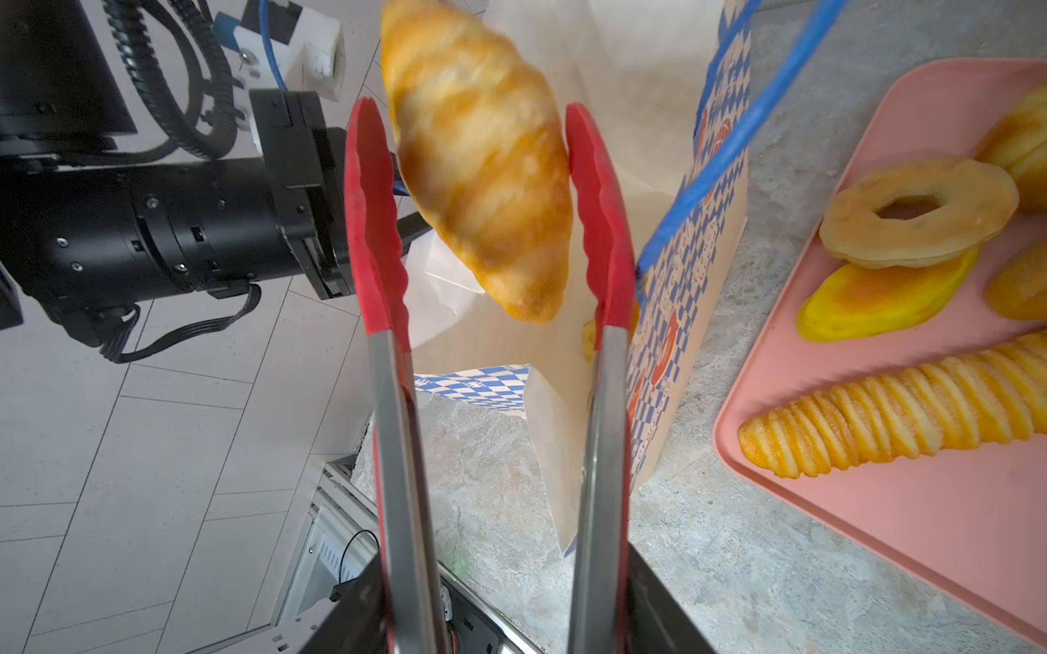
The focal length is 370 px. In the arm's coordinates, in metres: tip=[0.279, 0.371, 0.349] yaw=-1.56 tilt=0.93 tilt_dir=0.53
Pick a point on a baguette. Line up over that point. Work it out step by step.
Baguette: at (906, 409)
Spot straight below the gripper: (509, 557)
Offset right in the picture ≈ 0.156 m
Offset up in the picture ≈ 0.065 m
Picture right, in the arm's axes = (cos(yaw), sin(yaw)) = (cos(-1.56), sin(-1.56)) = (0.011, -1.000)
Picture up, in the arm's axes = (-sin(yaw), cos(yaw)) = (1.000, 0.011)
Move = offset right · picture right + offset up · picture up = 0.156 · (0.011, -1.000) + 0.065 · (1.000, 0.011) = (0.067, -0.155) m
Target = tip + move = (0.279, 0.371) + (0.067, -0.155) = (0.346, 0.216) m
Distance to move = √(0.067² + (-0.155)²) = 0.169 m
Lined up already (within 0.02 m)? 0.169 ≥ 0.02, so no
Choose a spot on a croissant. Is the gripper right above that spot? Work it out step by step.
Croissant: at (481, 170)
Spot straight below the gripper: (509, 557)
Offset right in the picture ≈ -0.007 m
Offset up in the picture ≈ 0.110 m
Picture right, in the arm's axes = (cos(yaw), sin(yaw)) = (cos(-1.56), sin(-1.56)) = (0.011, -1.000)
Picture up, in the arm's axes = (-sin(yaw), cos(yaw)) = (1.000, 0.011)
Move = offset right · picture right + offset up · picture up = -0.007 · (0.011, -1.000) + 0.110 · (1.000, 0.011) = (0.110, 0.008) m
Target = tip + move = (0.279, 0.371) + (0.110, 0.008) = (0.389, 0.379) m
Distance to move = √(0.110² + 0.008²) = 0.110 m
Lined up (within 0.02 m)? 0.110 ≥ 0.02, so no
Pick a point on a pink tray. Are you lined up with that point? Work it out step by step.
Pink tray: at (849, 510)
Spot straight below the gripper: (509, 557)
Offset right in the picture ≈ 0.116 m
Offset up in the picture ≈ -0.004 m
Picture right, in the arm's axes = (cos(yaw), sin(yaw)) = (cos(-1.56), sin(-1.56)) = (0.011, -1.000)
Picture up, in the arm's axes = (-sin(yaw), cos(yaw)) = (1.000, 0.011)
Move = offset right · picture right + offset up · picture up = 0.116 · (0.011, -1.000) + (-0.004) · (1.000, 0.011) = (-0.003, -0.116) m
Target = tip + move = (0.279, 0.371) + (-0.003, -0.116) = (0.276, 0.255) m
Distance to move = √((-0.003)² + (-0.116)²) = 0.116 m
Lined up (within 0.02 m)? 0.116 ≥ 0.02, so no
